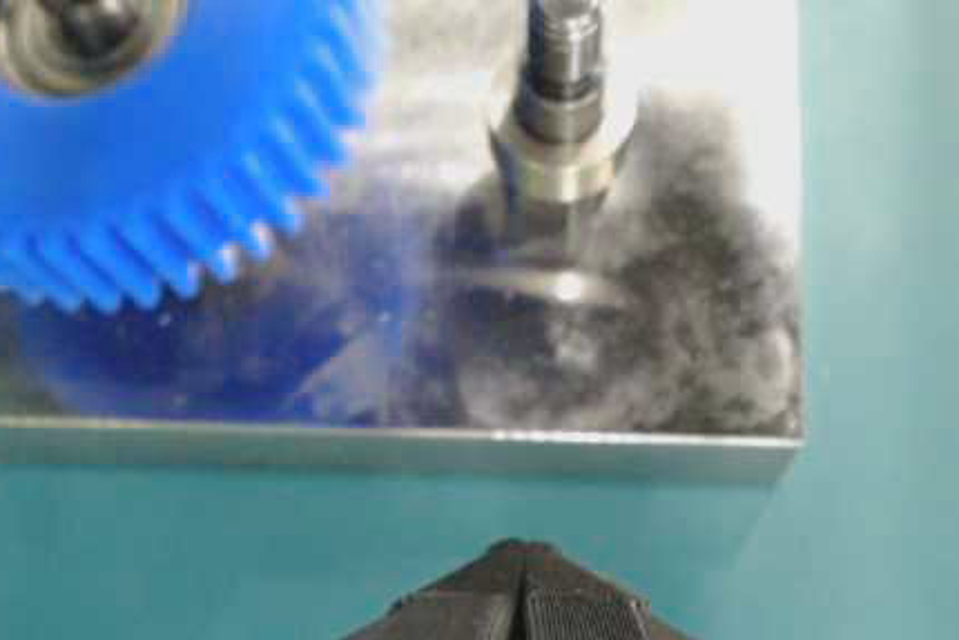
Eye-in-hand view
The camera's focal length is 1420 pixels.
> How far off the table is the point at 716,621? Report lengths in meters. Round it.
0.00
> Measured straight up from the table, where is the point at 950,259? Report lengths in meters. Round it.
0.00
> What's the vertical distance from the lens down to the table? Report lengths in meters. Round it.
0.26
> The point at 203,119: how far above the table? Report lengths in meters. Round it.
0.08
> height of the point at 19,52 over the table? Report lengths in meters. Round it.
0.07
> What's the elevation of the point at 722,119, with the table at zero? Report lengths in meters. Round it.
0.02
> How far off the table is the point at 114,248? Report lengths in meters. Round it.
0.07
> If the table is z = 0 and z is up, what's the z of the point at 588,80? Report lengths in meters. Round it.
0.06
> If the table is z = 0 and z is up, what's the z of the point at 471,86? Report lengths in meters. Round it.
0.02
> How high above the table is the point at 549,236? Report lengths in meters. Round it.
0.02
